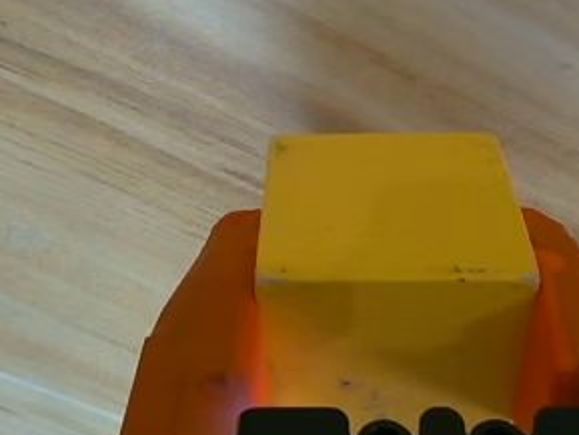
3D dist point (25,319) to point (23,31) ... 8.6 cm
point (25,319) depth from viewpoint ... 22.3 cm
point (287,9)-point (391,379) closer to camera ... point (391,379)
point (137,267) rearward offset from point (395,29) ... 4.4 cm
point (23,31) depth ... 17.4 cm
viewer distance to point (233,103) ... 17.9 cm
